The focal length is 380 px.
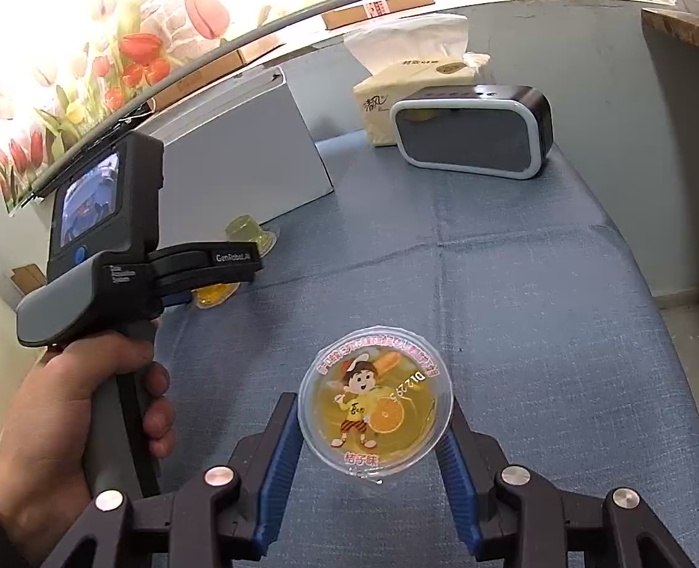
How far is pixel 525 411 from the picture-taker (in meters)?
0.155

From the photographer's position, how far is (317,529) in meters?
0.148

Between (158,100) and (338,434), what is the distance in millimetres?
760

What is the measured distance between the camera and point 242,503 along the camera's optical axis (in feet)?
0.232

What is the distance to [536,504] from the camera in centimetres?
6.3

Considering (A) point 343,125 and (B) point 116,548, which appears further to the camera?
(A) point 343,125

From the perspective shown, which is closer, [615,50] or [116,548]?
[116,548]

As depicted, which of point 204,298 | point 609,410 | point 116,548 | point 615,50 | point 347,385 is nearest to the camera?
point 116,548

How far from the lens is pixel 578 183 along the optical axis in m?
0.257

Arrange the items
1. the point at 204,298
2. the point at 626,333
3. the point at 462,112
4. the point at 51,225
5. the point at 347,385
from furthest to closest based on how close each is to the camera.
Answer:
the point at 204,298 → the point at 462,112 → the point at 51,225 → the point at 626,333 → the point at 347,385

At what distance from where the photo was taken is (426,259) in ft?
0.827

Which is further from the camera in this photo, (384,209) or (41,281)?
(41,281)

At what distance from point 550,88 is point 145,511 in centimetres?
64.6

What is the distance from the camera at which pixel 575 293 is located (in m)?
0.189

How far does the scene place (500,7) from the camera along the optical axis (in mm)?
408

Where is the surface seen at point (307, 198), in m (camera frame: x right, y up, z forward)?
(-0.042, 0.085, 0.371)

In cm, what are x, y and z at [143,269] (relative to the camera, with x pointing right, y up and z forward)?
(-9.6, 0.8, 16.0)

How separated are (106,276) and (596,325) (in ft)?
0.772

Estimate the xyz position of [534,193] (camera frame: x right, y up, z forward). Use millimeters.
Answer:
(143, 72, 265)

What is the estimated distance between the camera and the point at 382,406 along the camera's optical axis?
105 mm

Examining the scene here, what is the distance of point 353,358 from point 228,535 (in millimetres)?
66

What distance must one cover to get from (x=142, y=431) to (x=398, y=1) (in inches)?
29.67

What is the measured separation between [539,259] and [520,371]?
3.24 inches
